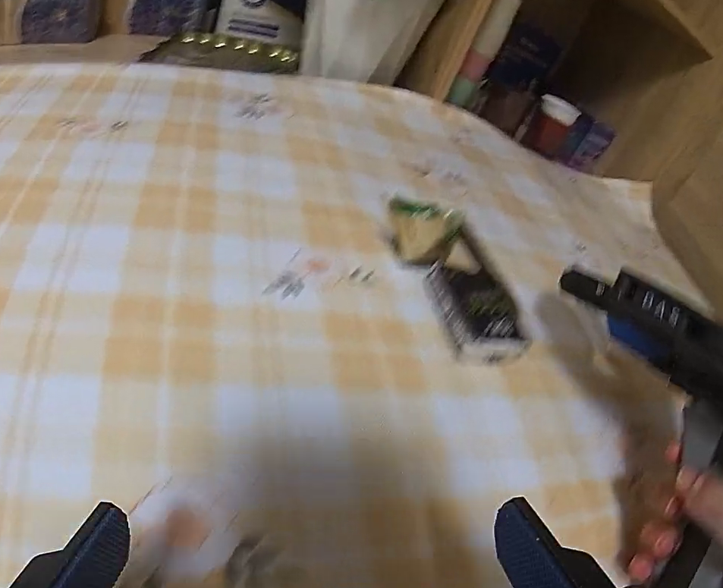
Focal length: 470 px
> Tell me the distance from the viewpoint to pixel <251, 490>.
16 cm
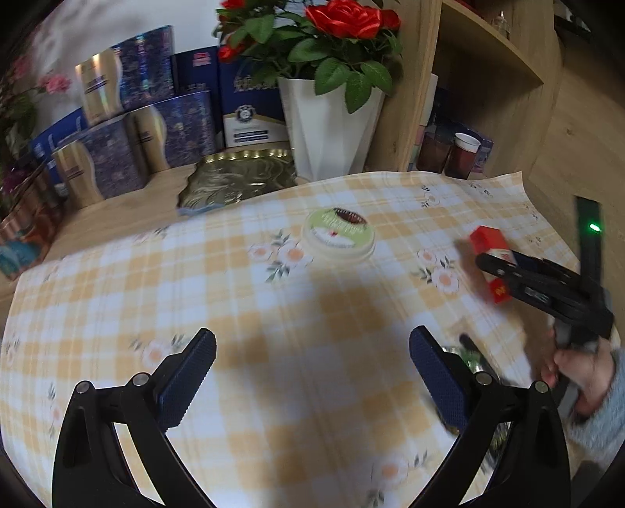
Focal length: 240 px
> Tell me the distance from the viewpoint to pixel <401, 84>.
28 cm
